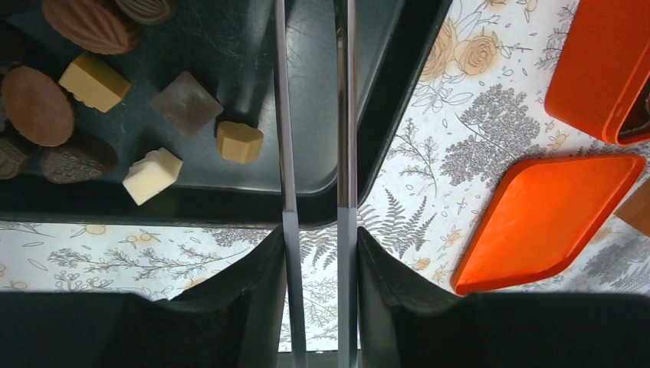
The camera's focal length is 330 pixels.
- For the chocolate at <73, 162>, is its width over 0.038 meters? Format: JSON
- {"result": false}
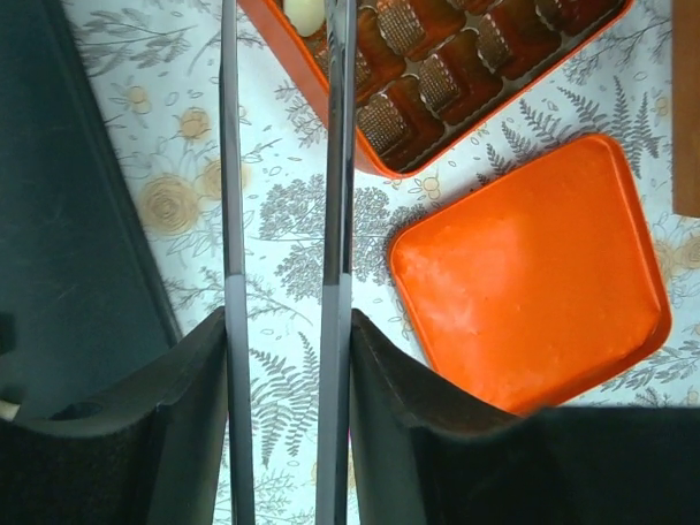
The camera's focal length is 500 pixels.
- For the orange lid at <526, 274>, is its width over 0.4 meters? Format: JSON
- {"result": false}
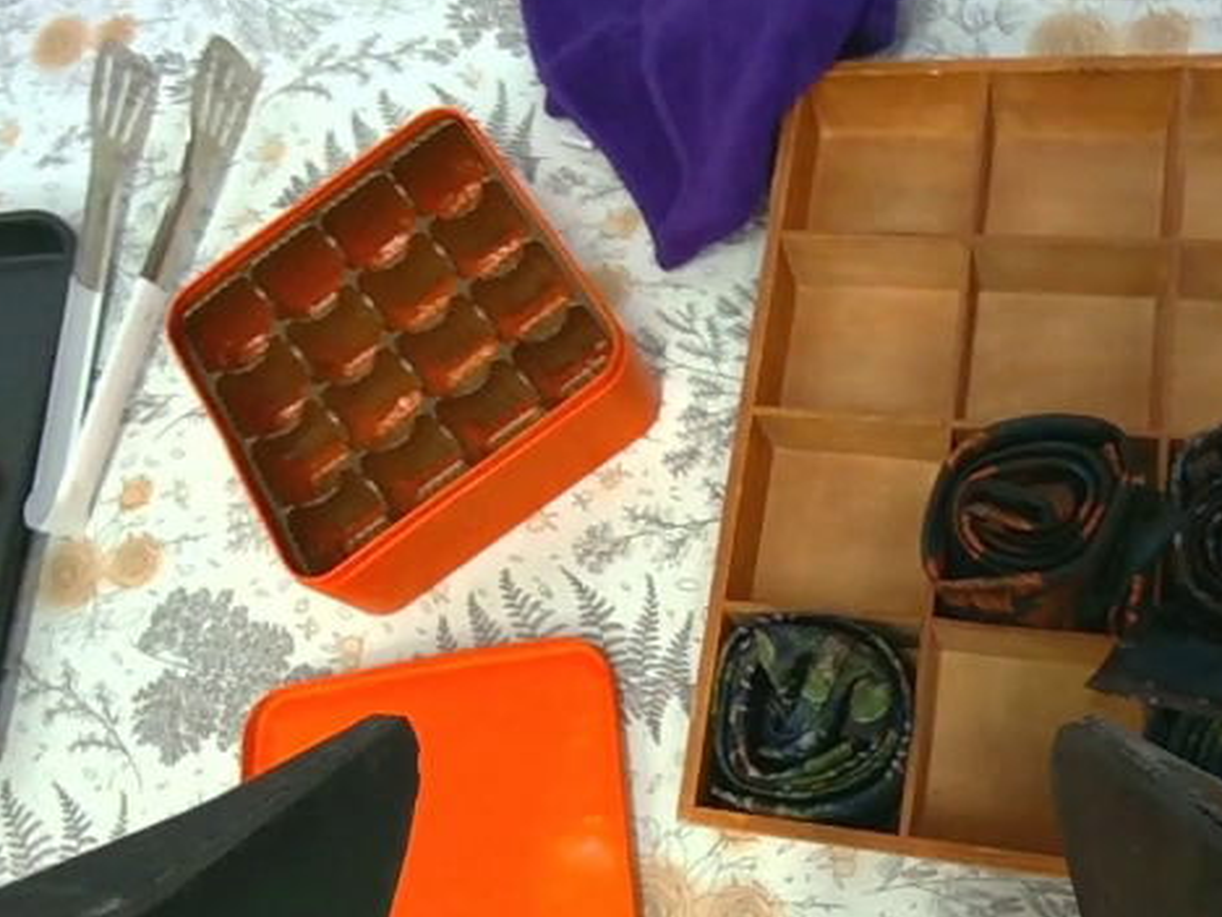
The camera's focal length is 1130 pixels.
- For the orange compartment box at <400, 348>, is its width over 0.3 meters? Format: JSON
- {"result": false}
